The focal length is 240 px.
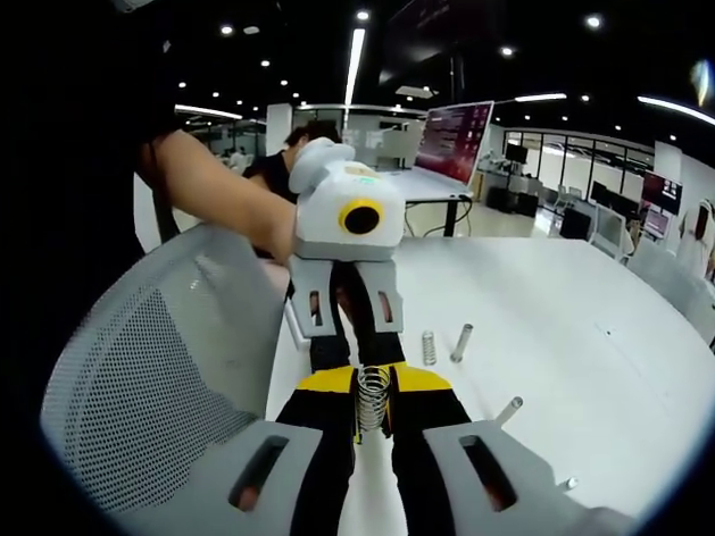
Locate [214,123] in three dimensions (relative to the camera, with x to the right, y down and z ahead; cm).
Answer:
(-359.5, -355.7, 440.9)

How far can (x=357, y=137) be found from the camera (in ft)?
17.33

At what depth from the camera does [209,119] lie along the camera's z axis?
4326 millimetres

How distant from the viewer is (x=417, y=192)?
0.53 meters

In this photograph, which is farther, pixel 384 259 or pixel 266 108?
pixel 266 108

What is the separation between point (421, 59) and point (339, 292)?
474.7 cm

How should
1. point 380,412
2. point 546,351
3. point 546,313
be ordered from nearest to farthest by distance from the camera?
point 380,412, point 546,351, point 546,313

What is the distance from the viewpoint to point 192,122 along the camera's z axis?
4.21 m

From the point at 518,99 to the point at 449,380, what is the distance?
5621 mm

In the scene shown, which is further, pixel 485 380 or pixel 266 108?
pixel 266 108

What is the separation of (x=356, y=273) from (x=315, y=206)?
0.204 feet

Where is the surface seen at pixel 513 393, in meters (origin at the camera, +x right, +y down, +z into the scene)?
(0.187, 0.154, 0.219)

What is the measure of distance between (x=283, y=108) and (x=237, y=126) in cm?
125.1

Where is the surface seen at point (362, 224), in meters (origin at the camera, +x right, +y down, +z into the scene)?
(0.003, -0.028, 0.150)

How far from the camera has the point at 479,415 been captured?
0.20 metres

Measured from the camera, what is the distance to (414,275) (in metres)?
0.48

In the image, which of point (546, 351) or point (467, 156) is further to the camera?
point (467, 156)

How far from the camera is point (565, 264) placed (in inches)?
21.32

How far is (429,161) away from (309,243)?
65.4 centimetres

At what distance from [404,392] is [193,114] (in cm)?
691.0

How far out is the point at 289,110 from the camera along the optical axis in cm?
461.0

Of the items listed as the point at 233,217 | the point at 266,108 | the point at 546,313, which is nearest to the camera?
the point at 233,217

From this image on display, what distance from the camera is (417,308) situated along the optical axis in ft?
1.25
